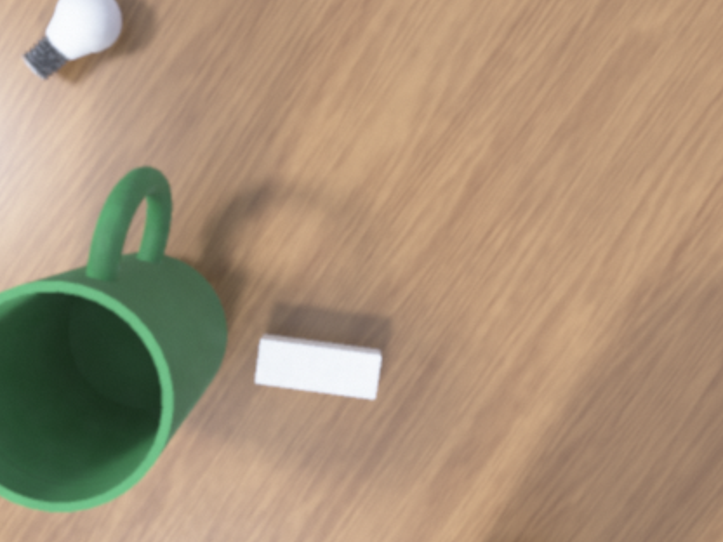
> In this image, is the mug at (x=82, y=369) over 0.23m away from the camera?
yes
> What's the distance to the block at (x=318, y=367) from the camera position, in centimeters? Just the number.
34.0
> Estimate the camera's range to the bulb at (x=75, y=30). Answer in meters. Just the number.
0.315
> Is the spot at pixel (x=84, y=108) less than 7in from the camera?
no
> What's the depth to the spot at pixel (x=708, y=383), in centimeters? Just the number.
35.7
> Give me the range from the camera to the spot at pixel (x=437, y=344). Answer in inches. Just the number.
13.9
